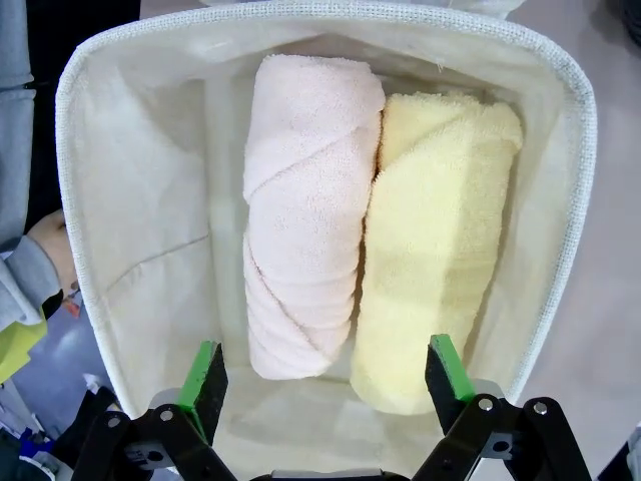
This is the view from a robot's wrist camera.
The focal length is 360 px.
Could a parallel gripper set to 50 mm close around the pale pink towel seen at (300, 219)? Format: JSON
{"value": false}

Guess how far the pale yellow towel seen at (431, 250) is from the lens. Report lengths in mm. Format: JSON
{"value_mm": 189}

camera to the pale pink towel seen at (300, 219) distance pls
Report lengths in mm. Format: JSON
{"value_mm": 194}

